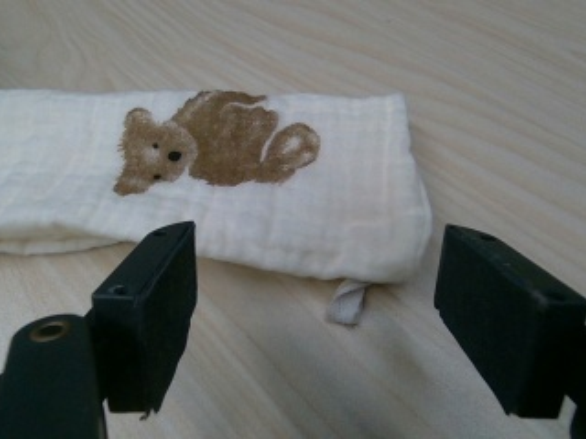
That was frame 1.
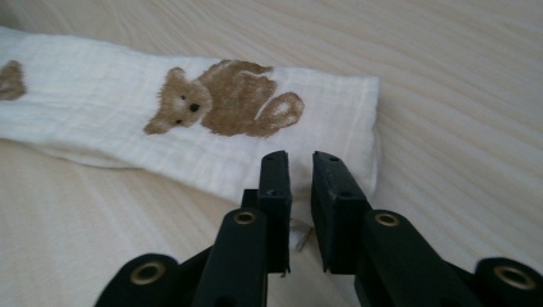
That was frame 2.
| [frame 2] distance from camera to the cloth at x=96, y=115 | 16cm |
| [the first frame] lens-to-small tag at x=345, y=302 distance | 13cm |
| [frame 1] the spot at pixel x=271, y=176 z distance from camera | 15cm |
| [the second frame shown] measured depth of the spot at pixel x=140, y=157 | 14cm |
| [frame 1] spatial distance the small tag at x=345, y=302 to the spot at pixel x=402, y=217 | 4cm |
